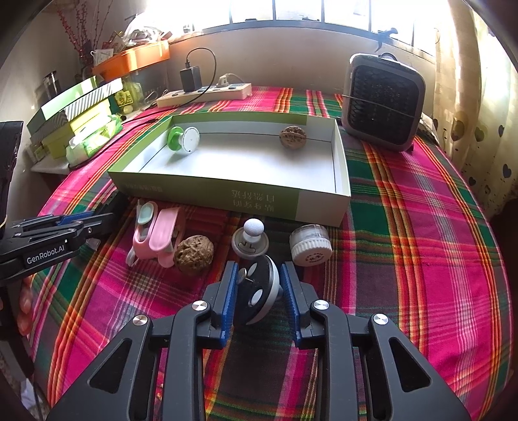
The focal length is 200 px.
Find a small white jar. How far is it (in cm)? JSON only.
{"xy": [310, 248], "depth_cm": 11.6}
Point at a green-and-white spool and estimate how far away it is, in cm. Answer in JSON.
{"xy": [183, 138], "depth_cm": 21.8}
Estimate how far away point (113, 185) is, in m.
0.216
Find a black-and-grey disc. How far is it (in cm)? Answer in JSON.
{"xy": [259, 293], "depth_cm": 9.8}
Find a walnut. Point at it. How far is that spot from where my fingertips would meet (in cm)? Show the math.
Where the fingertips would meet: pixel (259, 271), depth ~ 12.9 cm
Walnut: pixel (193, 253), depth ~ 12.0 cm
Forward = object depth - fingertip depth = 12.0 - 12.9 = -0.9 cm
Right of the fingertips ~ -4.1 cm
Down from the fingertips ~ -1.3 cm
Distance = sqrt(forward**2 + right**2 + down**2) = sqrt((-0.9)**2 + (-4.1)**2 + (-1.3)**2) = 4.4 cm
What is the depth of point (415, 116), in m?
0.173
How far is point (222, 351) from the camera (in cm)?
9.9
